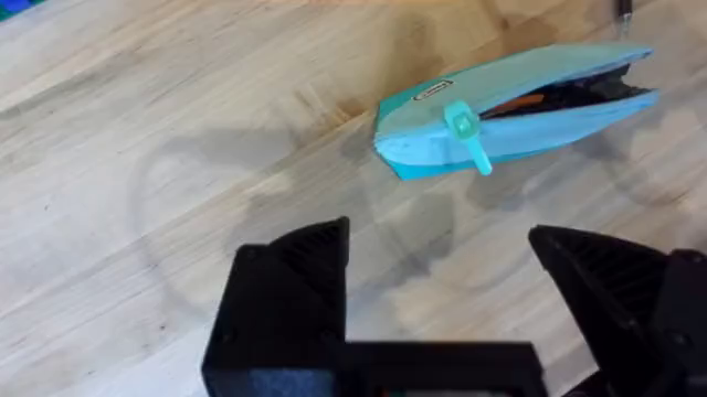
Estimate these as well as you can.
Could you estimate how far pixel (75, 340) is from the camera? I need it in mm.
335 mm.
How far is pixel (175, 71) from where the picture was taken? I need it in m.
0.334 m.
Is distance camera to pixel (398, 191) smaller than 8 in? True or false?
False.
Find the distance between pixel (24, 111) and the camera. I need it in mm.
316 mm.
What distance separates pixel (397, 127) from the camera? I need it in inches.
12.7 in.
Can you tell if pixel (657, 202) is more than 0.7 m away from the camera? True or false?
False.
